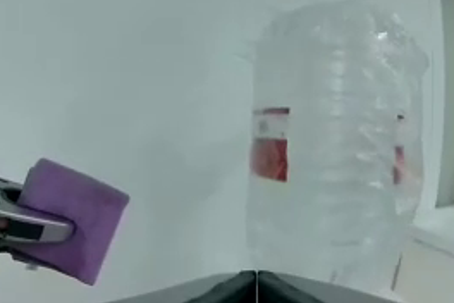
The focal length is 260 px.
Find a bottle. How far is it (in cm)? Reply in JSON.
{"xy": [337, 152], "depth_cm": 31.0}
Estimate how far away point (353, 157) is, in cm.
30.9
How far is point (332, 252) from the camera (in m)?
0.306
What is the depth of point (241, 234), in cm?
77.4
